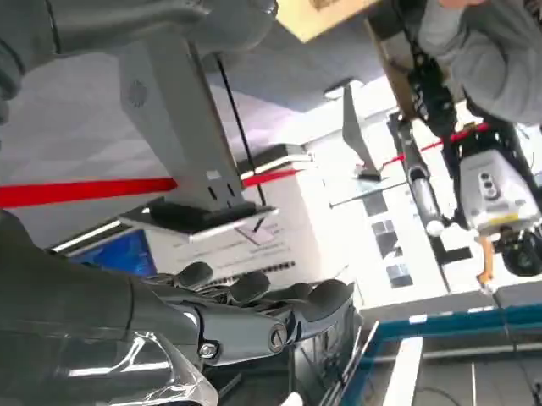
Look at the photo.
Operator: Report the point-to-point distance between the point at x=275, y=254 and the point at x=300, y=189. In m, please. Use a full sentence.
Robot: The point at x=275, y=254 and the point at x=300, y=189 are 1.06 m apart.
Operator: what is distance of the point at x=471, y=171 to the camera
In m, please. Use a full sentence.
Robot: The depth of the point at x=471, y=171 is 1.78 m.
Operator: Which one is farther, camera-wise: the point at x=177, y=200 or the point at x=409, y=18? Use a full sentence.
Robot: In terms of distance to the camera, between the point at x=177, y=200 and the point at x=409, y=18 the larger belongs to the point at x=177, y=200.
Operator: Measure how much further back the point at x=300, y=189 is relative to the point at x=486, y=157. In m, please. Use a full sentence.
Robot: The range offset of the point at x=300, y=189 beyond the point at x=486, y=157 is 3.78 m.
